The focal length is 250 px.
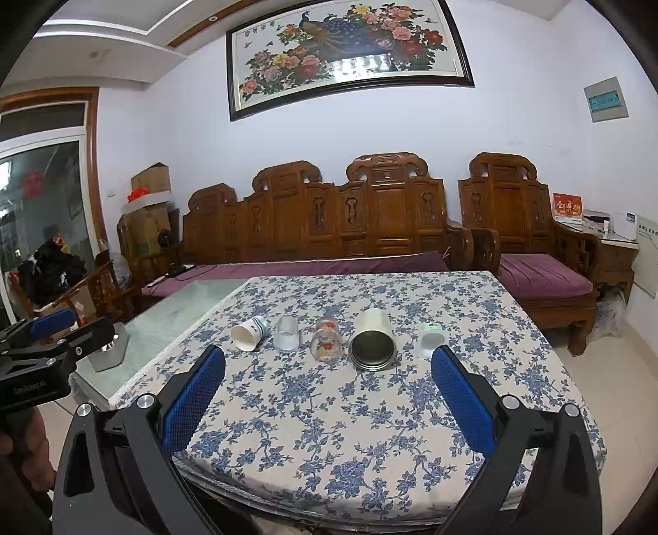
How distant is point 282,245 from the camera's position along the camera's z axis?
1.753 metres

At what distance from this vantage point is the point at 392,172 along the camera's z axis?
147.5 cm

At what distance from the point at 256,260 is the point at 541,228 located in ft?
6.697

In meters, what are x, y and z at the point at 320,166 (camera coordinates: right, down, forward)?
(-0.052, -0.753, 1.608)

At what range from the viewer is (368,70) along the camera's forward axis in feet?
4.184

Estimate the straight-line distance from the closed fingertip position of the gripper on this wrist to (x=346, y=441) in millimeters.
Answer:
283

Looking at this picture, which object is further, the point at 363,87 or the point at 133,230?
the point at 133,230

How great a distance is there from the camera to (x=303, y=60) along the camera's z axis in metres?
1.336

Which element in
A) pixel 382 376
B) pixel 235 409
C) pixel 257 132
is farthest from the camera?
pixel 257 132

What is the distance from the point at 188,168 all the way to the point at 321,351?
85.29 inches

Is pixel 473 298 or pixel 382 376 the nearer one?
pixel 382 376

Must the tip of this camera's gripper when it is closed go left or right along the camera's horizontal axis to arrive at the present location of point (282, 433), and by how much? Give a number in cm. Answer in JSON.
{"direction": "left", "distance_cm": 7.3}

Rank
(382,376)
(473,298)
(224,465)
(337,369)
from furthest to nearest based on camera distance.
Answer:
(473,298), (337,369), (382,376), (224,465)

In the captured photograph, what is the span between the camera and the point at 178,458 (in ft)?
1.006

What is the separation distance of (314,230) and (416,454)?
1.521 m

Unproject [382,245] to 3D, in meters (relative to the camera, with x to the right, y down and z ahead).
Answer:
(0.343, -0.202, 1.554)

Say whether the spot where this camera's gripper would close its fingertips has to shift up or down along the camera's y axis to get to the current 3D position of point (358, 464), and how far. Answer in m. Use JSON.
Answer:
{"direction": "down", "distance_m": 0.220}

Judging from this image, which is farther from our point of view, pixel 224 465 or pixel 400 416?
pixel 400 416

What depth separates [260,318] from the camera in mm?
629

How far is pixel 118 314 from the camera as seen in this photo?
111.0 centimetres

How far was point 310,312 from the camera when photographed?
28.77 inches

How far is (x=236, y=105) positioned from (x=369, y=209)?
53.50 inches

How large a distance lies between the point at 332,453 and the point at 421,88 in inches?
73.49

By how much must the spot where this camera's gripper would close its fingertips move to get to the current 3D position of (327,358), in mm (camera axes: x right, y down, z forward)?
(-2, 137, 393)

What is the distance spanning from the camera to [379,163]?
1478 mm

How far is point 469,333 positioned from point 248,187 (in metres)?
1.789

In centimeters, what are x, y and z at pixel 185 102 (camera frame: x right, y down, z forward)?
(-132.1, -162.7, 165.6)
